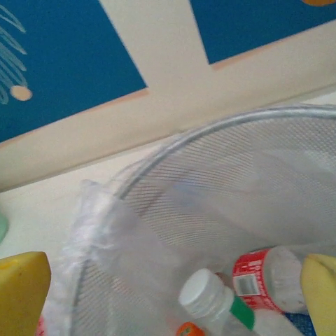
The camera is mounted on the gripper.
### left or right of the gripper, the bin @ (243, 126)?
right

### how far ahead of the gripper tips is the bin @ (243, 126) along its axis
139 mm

